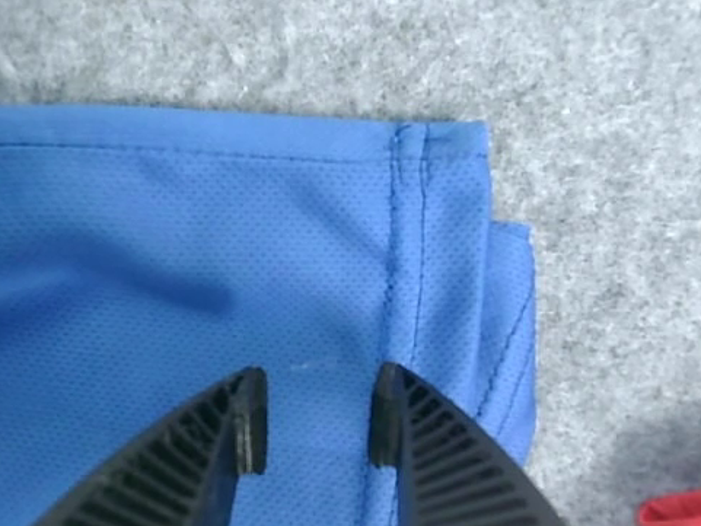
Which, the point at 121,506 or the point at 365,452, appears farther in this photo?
the point at 365,452

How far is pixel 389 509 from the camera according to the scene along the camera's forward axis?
0.140m

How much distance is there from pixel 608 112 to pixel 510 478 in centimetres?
8.9

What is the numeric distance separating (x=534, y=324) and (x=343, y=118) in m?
0.059

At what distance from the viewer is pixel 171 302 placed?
135mm

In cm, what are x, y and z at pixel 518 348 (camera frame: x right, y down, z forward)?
(3.5, 1.8, 14.0)

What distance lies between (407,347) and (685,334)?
61 mm

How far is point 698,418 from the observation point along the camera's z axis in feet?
0.484

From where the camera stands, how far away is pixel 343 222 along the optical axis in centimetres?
13.8

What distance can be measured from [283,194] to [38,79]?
58mm

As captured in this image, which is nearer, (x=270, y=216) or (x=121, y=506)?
(x=121, y=506)

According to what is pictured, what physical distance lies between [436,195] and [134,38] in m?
0.073

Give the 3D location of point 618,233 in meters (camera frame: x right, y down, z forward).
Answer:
(0.058, -0.006, 0.146)

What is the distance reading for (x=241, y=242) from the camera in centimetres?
13.7

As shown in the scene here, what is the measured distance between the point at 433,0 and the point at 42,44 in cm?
8.4

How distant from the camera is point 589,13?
14.5 centimetres

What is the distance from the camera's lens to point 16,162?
0.129 m

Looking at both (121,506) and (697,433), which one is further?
(697,433)

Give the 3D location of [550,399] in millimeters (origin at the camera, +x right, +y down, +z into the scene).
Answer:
(43, 30, 146)

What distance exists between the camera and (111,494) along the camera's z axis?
85 millimetres

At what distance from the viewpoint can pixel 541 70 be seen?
14.5 centimetres
